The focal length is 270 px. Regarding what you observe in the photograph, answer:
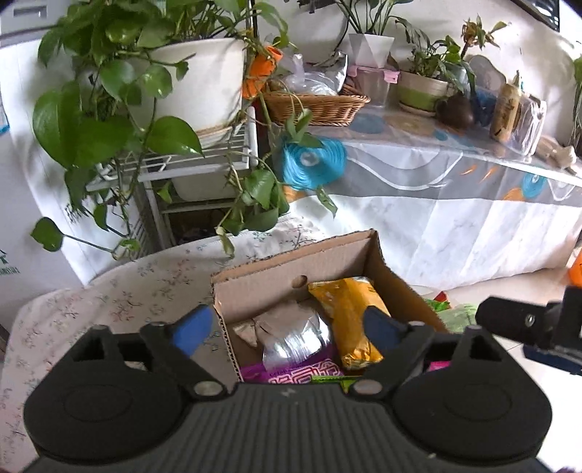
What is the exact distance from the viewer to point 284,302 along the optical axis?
11.84 inches

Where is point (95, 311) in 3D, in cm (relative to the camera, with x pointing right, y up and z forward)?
(-28.3, -9.9, 31.7)

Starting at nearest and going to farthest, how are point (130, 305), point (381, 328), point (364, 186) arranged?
point (381, 328)
point (130, 305)
point (364, 186)

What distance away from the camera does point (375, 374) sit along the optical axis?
6.5 centimetres

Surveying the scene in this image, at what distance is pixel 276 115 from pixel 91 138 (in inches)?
12.08

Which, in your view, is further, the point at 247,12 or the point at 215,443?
the point at 247,12

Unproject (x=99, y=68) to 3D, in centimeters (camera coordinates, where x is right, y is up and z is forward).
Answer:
(-18.8, 17.7, 17.8)

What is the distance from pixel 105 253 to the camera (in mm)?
421

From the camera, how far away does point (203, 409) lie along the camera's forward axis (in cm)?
5.1

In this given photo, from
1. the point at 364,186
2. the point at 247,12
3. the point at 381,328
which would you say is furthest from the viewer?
the point at 364,186

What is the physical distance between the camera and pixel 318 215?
481 millimetres

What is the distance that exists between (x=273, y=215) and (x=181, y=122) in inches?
7.41

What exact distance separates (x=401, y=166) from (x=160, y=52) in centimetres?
39.8

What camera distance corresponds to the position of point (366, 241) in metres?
0.308

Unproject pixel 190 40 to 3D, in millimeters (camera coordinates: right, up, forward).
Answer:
(-115, 241, 237)

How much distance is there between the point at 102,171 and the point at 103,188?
2.9 cm

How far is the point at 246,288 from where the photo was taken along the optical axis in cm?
27.0

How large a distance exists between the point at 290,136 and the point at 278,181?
0.071m

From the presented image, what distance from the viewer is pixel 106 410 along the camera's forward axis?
43mm

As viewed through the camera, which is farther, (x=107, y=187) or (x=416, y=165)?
(x=416, y=165)

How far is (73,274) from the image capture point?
0.330m

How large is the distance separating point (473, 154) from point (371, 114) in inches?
9.45

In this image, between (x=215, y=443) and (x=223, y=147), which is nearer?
(x=215, y=443)
